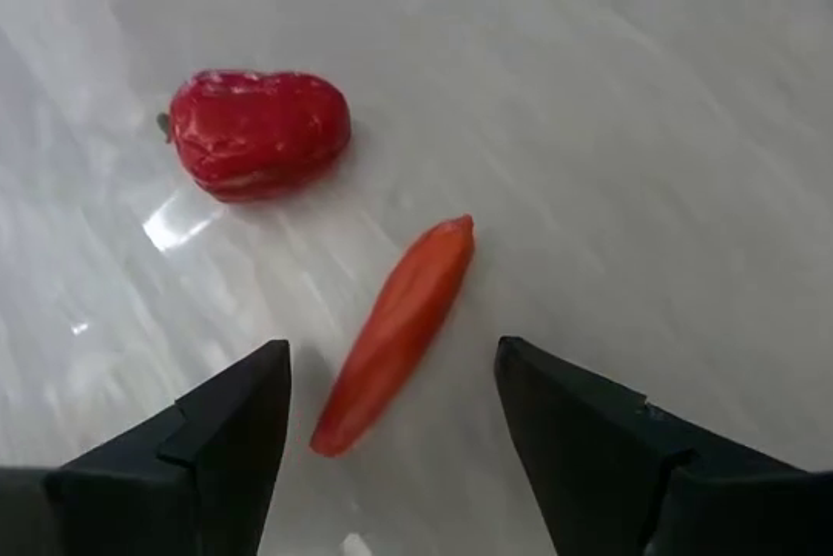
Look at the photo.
[request] Bucketing x into two bins where bin 0 is the left half, which does the red berry fall in, column 0 or column 1?
A: column 1 B: column 0
[reply] B
[request] To get the red berry centred in the shot as soon as possible, should the camera turn left or right?
A: right B: left
[reply] B
